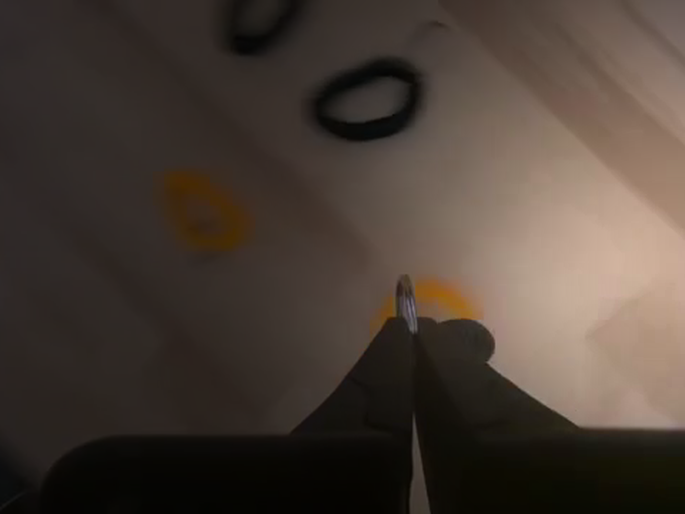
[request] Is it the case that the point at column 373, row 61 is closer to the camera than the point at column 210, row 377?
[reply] Yes.
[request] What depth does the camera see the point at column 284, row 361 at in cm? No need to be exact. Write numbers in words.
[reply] Twenty-nine centimetres.
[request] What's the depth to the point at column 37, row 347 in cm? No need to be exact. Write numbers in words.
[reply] Thirty-five centimetres.
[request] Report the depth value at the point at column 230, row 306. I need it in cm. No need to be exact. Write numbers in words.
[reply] Twenty-nine centimetres.
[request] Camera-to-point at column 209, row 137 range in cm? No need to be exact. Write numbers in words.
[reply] Twenty-seven centimetres.
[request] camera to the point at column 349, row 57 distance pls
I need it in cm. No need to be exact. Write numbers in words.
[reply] Twenty-three centimetres.
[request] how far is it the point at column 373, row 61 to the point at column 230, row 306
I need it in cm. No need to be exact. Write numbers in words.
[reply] Sixteen centimetres.
